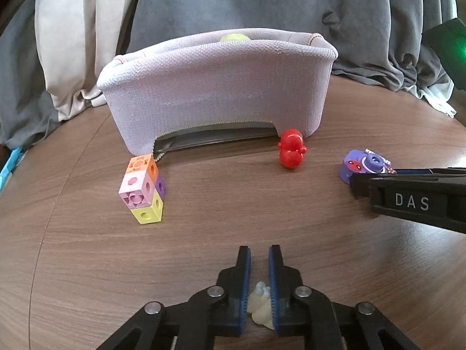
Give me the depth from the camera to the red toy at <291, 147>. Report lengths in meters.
0.173
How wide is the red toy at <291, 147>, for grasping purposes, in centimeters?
2.3
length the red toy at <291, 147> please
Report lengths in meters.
0.035
